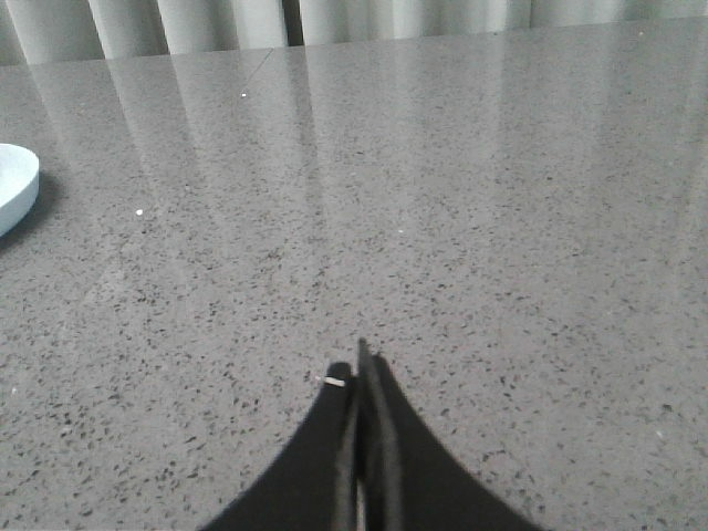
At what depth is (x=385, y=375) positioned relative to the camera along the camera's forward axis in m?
0.104

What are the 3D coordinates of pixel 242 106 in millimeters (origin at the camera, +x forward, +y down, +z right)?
(491, -131, -97)

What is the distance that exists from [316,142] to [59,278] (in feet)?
0.657

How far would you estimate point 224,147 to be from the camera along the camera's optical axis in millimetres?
404

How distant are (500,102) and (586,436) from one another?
0.331 meters

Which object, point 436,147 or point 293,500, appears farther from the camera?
point 436,147

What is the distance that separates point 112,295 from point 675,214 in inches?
10.86

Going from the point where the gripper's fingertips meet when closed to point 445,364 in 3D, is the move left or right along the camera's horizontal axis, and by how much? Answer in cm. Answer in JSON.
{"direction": "right", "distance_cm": 3.2}

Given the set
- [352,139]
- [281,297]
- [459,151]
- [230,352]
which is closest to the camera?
[230,352]

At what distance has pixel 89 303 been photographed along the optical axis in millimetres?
248

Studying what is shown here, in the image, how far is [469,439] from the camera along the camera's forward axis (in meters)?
0.170

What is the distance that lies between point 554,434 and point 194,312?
15.0 cm

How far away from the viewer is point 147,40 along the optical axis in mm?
715

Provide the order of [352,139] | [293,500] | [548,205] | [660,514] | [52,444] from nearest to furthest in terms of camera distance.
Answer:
[293,500] → [660,514] → [52,444] → [548,205] → [352,139]

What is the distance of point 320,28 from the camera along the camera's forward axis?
2.265 ft

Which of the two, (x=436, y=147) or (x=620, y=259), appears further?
(x=436, y=147)

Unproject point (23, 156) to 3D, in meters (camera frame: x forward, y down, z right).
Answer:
(0.365, -0.064, -0.217)

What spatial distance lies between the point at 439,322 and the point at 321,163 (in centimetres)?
18.0

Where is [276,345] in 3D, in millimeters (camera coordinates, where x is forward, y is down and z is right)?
(215, 37, -29)

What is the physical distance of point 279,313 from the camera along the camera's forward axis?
23.1 cm

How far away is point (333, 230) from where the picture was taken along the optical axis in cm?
28.8

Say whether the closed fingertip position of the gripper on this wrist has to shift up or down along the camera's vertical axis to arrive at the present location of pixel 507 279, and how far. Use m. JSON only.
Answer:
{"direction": "up", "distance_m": 0.020}

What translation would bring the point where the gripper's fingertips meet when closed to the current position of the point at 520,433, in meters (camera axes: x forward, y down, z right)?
(0.055, 0.024, 0.050)

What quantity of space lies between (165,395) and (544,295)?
15.4 cm

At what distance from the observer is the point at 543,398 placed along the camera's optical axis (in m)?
0.182

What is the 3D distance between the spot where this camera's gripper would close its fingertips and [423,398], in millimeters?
75

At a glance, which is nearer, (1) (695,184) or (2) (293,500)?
(2) (293,500)
